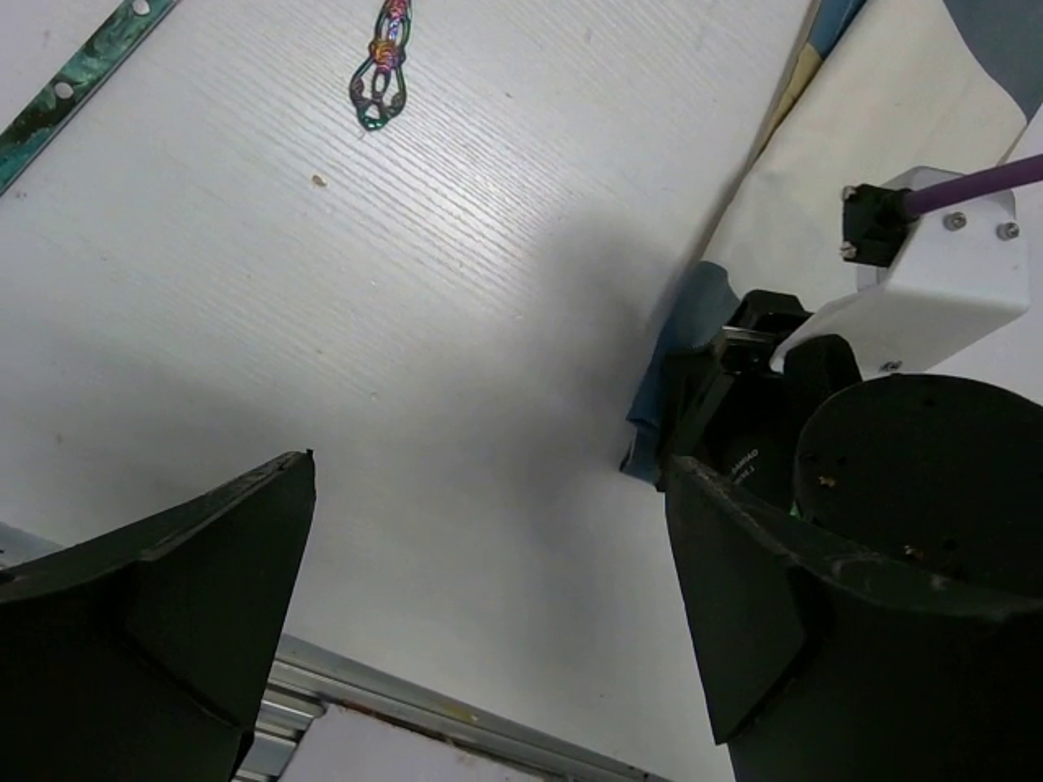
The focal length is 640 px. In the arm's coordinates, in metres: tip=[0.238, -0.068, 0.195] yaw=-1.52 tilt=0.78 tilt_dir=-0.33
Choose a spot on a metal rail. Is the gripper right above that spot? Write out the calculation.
Metal rail: pixel (359, 685)
Spot straight below the gripper: (373, 370)
Offset right in the picture ≈ -0.013 m
Offset up in the picture ≈ -0.177 m
Picture right, in the arm's axes = (cos(yaw), sin(yaw)) = (cos(-1.52), sin(-1.52)) = (0.051, -0.999)
Picture up, in the arm's axes = (-sin(yaw), cos(yaw)) = (0.999, 0.051)
Move = offset right × picture right + offset up × picture up = -0.013 × (0.051, -0.999) + (-0.177) × (0.999, 0.051) = (-0.177, 0.004) m
New position = tip + move = (0.238, -0.068) + (-0.177, 0.004) = (0.061, -0.064) m
Length of the move = √((-0.177)² + 0.004²) = 0.177 m
Lined up (within 0.02 m)? 0.177 ≥ 0.02, so no
